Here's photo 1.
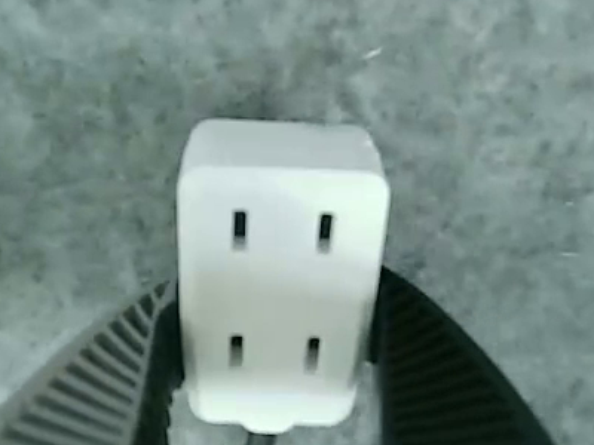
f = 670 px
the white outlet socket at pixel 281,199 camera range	94 mm
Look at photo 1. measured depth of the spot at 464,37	109 mm
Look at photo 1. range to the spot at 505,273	132 mm
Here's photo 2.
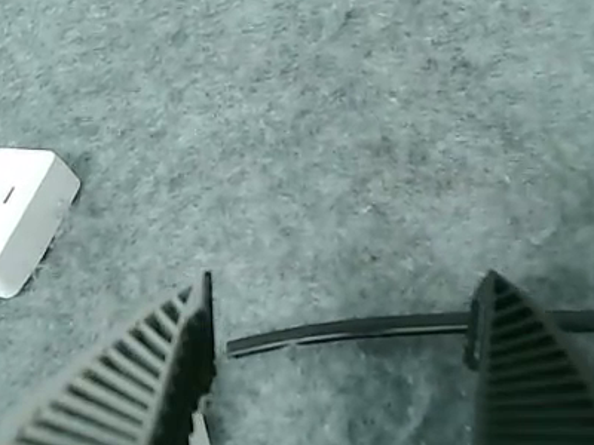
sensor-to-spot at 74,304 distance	213 mm
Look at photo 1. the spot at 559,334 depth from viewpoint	140 mm
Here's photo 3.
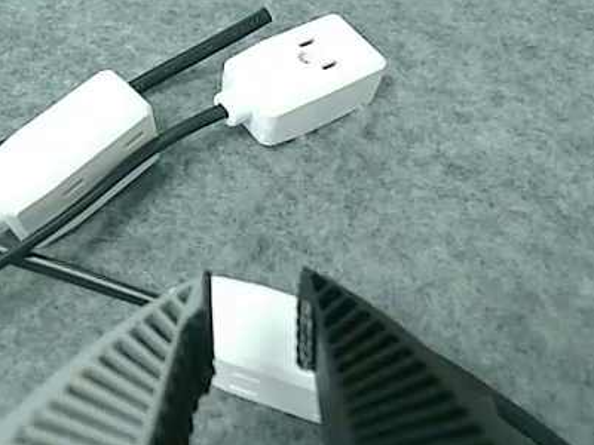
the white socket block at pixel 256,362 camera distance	154 mm
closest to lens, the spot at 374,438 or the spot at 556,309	the spot at 374,438
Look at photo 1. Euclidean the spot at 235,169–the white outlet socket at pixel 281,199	8 mm
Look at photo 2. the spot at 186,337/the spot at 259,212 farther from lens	the spot at 259,212
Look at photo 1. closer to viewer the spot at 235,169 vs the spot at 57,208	the spot at 235,169
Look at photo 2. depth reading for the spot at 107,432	87 mm
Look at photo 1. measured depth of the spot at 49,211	118 mm
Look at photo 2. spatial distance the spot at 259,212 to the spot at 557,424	130 mm
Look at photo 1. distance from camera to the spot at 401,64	111 mm
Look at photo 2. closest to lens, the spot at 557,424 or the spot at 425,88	the spot at 557,424
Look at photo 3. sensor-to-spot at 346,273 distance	198 mm
